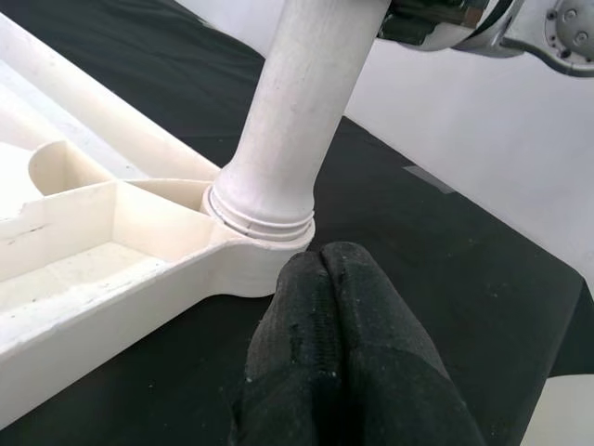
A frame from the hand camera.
Give me the range from the camera to the point at (x=406, y=202). I need it in inches.
=> ~16.8 inches
Identify whichever of the point at (x=459, y=174) and the point at (x=490, y=384) lies farther from the camera.
=> the point at (x=459, y=174)
How much distance separates the camera from the point at (x=406, y=343) (inches)?
=> ~2.4 inches
What's the z-distance of the point at (x=216, y=366) from the camera (inches)?
=> ~7.1 inches
